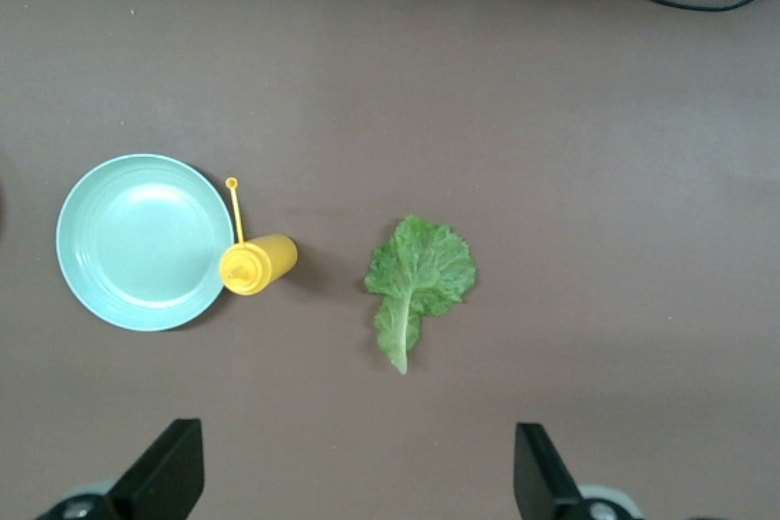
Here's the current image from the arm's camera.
### The lettuce leaf is not as close as the yellow squeeze bottle at (x=251, y=264) to which side edge of the photo, right or left?
left

### Using only one horizontal arrow key, which one, right or left, walks a crosshair from the lettuce leaf onto the yellow squeeze bottle at (x=251, y=264)?
left

